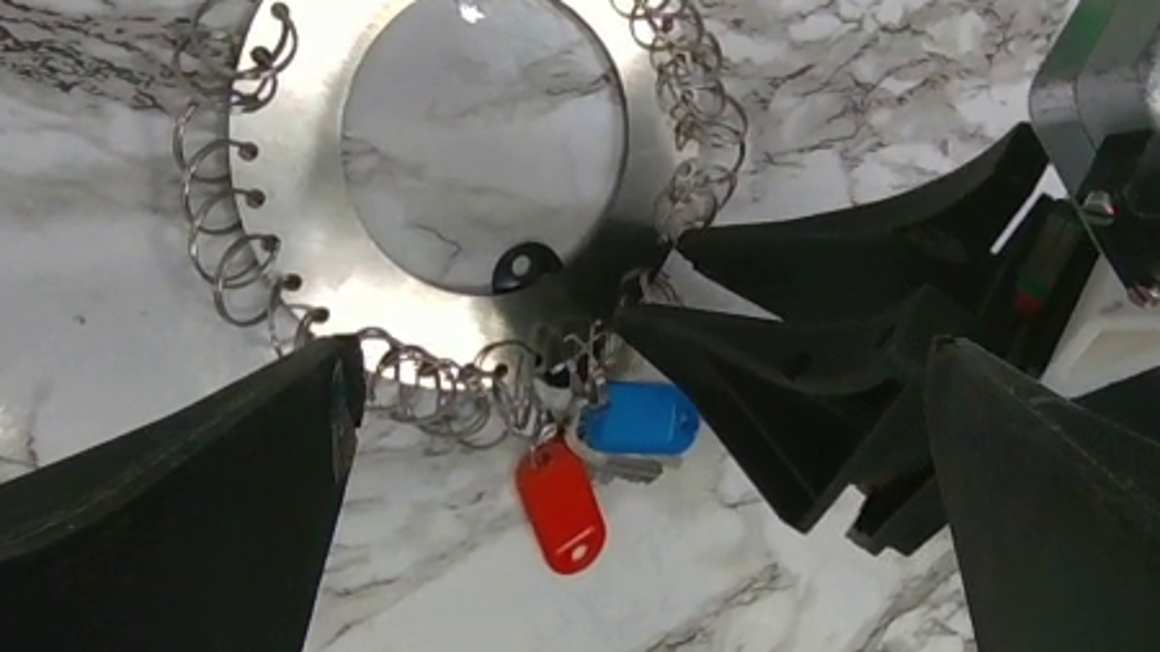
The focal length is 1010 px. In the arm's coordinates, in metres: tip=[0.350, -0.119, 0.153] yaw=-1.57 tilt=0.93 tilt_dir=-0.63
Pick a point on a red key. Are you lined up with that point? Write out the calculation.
Red key: pixel (552, 478)
Spot straight below the gripper: (325, 235)
Error right in the image ≈ 0.064 m
Error up in the image ≈ -0.082 m
Image right, in the arm's axes = (cos(yaw), sin(yaw)) = (cos(-1.57), sin(-1.57)) = (0.001, -1.000)
Image up, in the arm's axes = (-sin(yaw), cos(yaw)) = (1.000, 0.001)
Move = error right × image right + error up × image up = 0.064 × (0.001, -1.000) + (-0.082) × (1.000, 0.001) = (-0.082, -0.064) m
New position = tip + move = (0.350, -0.119) + (-0.082, -0.064) = (0.268, -0.183) m
Distance to move = √((-0.082)² + (-0.064)²) = 0.104 m
Lined up (within 0.02 m)? 0.104 ≥ 0.02, so no
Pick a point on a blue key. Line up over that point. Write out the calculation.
Blue key: pixel (643, 418)
Spot straight below the gripper: (325, 235)
Error right in the image ≈ 0.094 m
Error up in the image ≈ -0.068 m
Image right, in the arm's axes = (cos(yaw), sin(yaw)) = (cos(-1.57), sin(-1.57)) = (0.001, -1.000)
Image up, in the arm's axes = (-sin(yaw), cos(yaw)) = (1.000, 0.001)
Move = error right × image right + error up × image up = 0.094 × (0.001, -1.000) + (-0.068) × (1.000, 0.001) = (-0.068, -0.094) m
New position = tip + move = (0.350, -0.119) + (-0.068, -0.094) = (0.282, -0.213) m
Distance to move = √((-0.068)² + (-0.094)²) = 0.116 m
Lined up before the move (within 0.02 m)? 0.116 ≥ 0.02, so no
